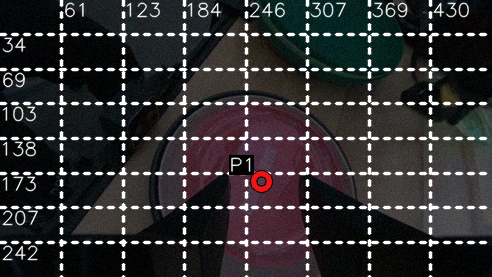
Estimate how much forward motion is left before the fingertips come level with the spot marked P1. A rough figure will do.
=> 0.13 metres along the approach axis.
